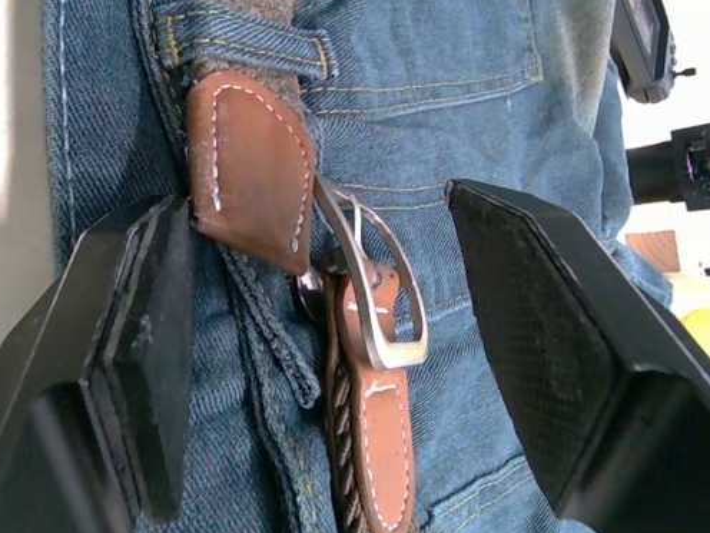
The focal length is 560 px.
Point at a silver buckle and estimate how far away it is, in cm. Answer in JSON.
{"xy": [387, 353], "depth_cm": 10.5}
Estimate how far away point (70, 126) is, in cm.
9.7
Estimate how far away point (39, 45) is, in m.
0.104
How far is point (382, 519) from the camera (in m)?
0.101
